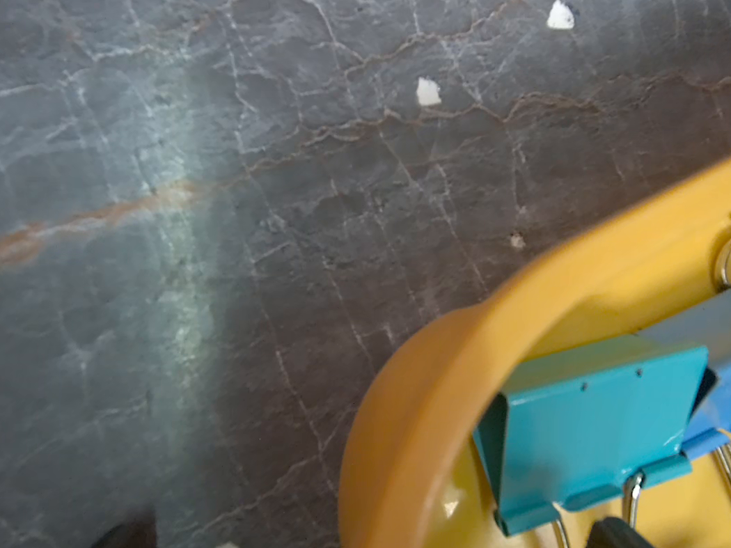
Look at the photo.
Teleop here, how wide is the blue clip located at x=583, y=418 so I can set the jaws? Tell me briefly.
Close to 0.051 m.
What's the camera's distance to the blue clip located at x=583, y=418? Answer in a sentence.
It's 0.098 m away.
